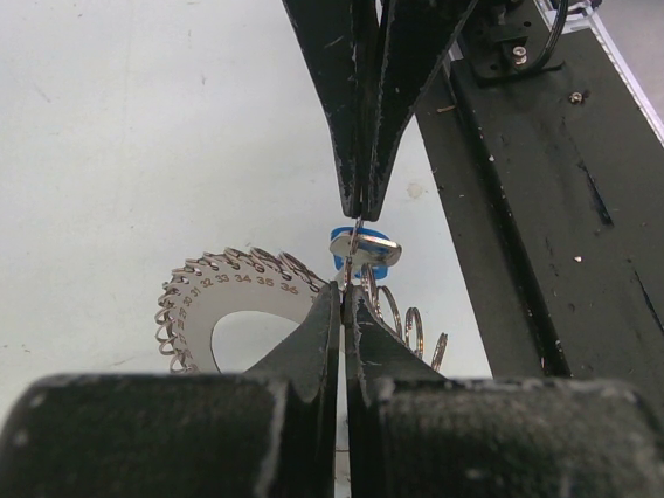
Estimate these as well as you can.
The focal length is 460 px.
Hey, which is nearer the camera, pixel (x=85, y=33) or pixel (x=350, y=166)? pixel (x=350, y=166)
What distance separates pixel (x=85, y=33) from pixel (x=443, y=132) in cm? around 34.3 cm
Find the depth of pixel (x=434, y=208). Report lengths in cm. around 31.4 cm
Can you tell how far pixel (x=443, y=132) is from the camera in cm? around 34.9 cm
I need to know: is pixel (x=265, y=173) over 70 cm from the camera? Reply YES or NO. NO
